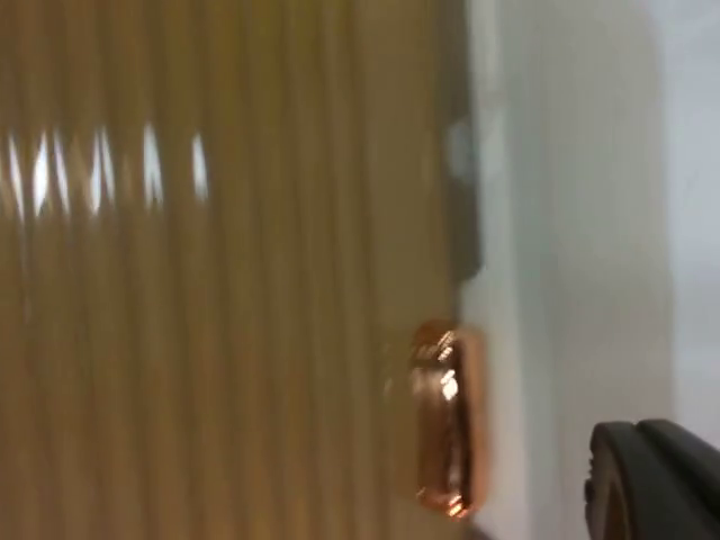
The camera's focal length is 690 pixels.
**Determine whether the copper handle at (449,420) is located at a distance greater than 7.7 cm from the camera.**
Yes

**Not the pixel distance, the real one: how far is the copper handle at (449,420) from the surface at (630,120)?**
13.4 cm

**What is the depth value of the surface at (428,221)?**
16.8 cm

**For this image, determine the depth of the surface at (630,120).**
23.7 cm

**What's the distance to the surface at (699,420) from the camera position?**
25.8 cm

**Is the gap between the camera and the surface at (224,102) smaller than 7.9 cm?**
No

